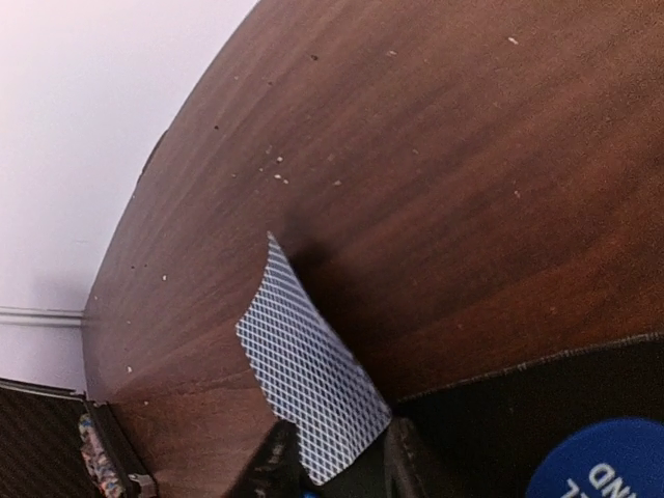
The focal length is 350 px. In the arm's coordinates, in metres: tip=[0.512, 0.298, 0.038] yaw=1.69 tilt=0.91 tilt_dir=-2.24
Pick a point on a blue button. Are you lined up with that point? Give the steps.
Blue button: pixel (605, 467)
Where the gripper would land if lowered straight down: (366, 425)
Offset right in the image ≈ 0.071 m
Offset up in the image ≈ -0.006 m
Image right, in the arm's axes = (cos(yaw), sin(yaw)) = (cos(1.69), sin(1.69)) = (-0.119, 0.993)
Image up, in the arm's axes = (-sin(yaw), cos(yaw)) = (-0.993, -0.119)
Move = offset right × image right + offset up × image up = 0.071 × (-0.119, 0.993) + (-0.006) × (-0.993, -0.119) = (-0.002, 0.071) m
Goal = tip + move = (0.512, 0.298) + (-0.002, 0.071) = (0.510, 0.369) m
Length of the move = √((-0.002)² + 0.071²) = 0.071 m
Lined up (within 0.02 m)? 0.071 ≥ 0.02, so no
